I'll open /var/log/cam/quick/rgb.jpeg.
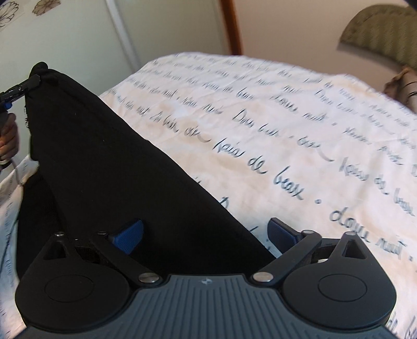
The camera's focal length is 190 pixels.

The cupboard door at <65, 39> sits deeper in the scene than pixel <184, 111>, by 0.194 m.
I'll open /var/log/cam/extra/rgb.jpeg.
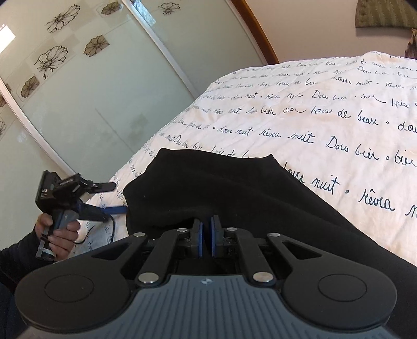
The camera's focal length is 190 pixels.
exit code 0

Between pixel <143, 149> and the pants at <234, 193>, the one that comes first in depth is the pants at <234, 193>.
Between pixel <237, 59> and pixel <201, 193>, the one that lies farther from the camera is pixel <237, 59>.
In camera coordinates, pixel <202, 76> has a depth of 1.071 m.
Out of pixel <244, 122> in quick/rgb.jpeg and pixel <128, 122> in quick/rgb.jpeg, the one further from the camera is pixel <128, 122> in quick/rgb.jpeg.
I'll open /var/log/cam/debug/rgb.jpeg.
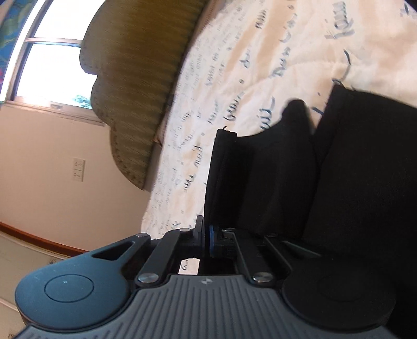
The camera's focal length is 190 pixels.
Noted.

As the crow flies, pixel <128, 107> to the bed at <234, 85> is 1.176 m.
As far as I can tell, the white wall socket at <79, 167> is 1.255 m from the camera.
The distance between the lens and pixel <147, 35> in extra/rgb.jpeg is 0.800 m.
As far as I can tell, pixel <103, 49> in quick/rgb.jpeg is 0.668 m from the camera.
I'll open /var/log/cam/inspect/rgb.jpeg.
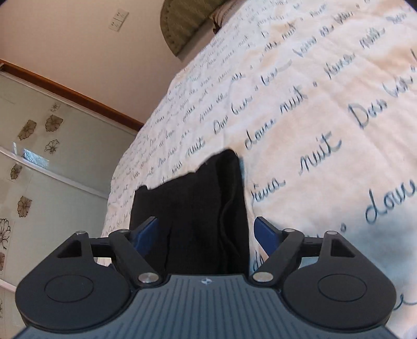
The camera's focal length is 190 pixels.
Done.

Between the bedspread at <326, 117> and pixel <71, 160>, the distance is 1.458 m.
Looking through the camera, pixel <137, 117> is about 1.688 m away.
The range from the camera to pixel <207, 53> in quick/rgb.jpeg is 1.141 m.
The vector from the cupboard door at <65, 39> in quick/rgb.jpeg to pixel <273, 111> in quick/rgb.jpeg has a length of 0.890 m.
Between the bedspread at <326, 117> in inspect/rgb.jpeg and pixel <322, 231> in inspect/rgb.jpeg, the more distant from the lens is the bedspread at <326, 117> in inspect/rgb.jpeg.
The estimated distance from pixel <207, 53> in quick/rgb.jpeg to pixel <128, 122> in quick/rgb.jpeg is 1.097 m.
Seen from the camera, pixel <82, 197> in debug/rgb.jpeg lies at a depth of 1.324 m.
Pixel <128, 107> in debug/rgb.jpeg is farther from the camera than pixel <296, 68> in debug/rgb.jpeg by 1.069 m.
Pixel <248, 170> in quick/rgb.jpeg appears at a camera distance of 0.210 m.
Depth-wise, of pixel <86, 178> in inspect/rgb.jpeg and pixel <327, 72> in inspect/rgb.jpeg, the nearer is pixel <327, 72> in inspect/rgb.jpeg.
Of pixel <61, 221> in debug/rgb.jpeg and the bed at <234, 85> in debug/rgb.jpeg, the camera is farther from pixel <61, 221> in debug/rgb.jpeg.
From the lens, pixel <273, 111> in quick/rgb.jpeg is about 0.268 m away.
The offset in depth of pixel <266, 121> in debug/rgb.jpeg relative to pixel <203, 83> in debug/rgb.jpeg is -0.197 m.
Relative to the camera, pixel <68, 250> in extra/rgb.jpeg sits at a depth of 0.299 m.
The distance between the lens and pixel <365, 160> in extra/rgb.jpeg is 0.171 m.
